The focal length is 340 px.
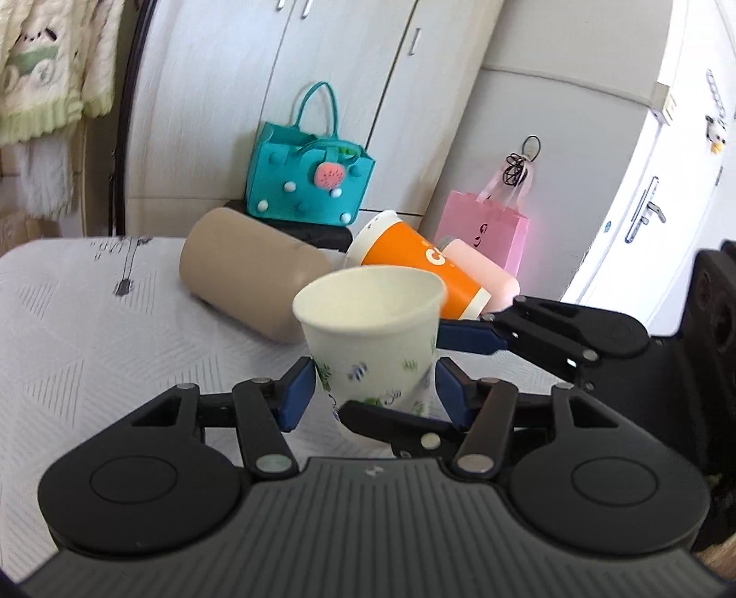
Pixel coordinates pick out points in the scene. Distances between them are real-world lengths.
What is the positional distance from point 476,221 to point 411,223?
1.157ft

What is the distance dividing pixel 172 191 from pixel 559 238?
1060mm

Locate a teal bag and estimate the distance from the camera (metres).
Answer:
(308,184), 0.788 metres

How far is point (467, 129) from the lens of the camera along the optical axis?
1148 millimetres

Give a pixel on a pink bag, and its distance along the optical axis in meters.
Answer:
(483, 230), 0.997 meters

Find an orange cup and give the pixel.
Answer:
(423, 267)

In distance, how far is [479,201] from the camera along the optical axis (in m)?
1.009

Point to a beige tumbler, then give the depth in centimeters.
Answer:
(249, 281), 22.4 centimeters

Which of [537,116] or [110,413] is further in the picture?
[537,116]

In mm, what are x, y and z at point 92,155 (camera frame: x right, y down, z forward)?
(-852, -388, 733)

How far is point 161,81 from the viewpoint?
2.016 ft

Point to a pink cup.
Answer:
(483,272)

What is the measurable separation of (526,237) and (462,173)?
1.328ft

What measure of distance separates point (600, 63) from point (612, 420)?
105.3 cm

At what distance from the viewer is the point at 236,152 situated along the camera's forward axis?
2.740 feet

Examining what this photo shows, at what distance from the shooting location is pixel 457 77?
1.018 meters

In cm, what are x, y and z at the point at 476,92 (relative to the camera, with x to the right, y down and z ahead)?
(39.1, -70.9, 109.7)

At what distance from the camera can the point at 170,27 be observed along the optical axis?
53.9 centimetres

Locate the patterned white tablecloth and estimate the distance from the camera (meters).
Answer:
(83, 350), 0.170 meters

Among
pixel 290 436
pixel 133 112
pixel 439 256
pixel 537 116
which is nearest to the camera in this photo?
pixel 290 436

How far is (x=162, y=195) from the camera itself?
0.786m

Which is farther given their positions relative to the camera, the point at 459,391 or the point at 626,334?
the point at 626,334

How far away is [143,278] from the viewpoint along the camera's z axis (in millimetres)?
251
